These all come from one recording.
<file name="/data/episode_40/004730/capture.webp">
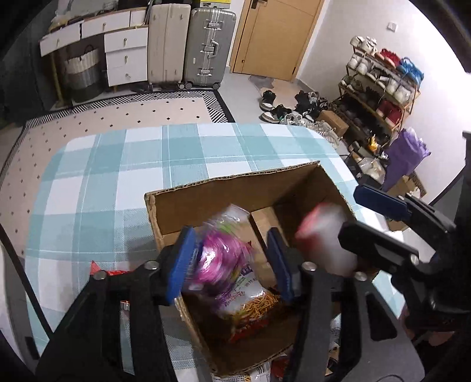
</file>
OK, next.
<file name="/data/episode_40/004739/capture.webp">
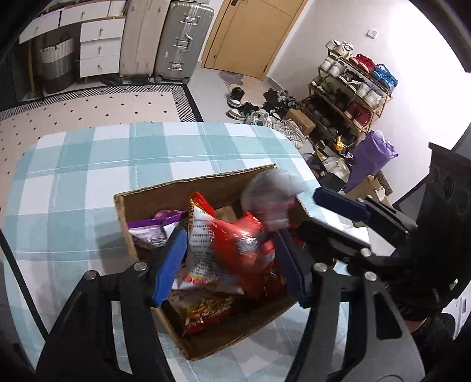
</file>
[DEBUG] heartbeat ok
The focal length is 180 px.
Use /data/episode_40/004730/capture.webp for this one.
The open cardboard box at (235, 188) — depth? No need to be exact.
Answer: 20 cm
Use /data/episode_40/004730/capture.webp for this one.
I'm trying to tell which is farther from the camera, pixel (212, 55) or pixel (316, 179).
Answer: pixel (212, 55)
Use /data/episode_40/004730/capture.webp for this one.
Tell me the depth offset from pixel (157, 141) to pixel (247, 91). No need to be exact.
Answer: 144 cm
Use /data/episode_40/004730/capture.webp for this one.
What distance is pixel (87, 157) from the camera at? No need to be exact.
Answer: 29 cm
